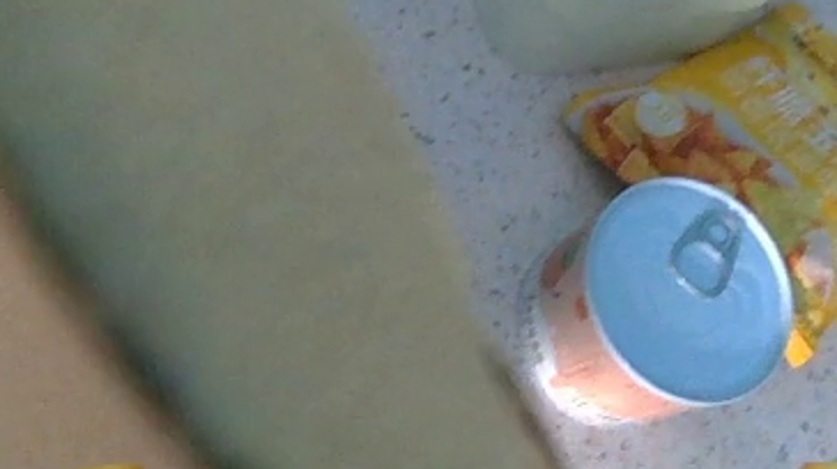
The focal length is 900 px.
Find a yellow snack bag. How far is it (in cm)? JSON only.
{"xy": [801, 157], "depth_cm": 36.0}
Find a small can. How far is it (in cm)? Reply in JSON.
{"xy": [674, 306], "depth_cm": 28.6}
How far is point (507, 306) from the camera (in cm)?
33.4
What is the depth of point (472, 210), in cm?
34.4
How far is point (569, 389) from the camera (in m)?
0.310
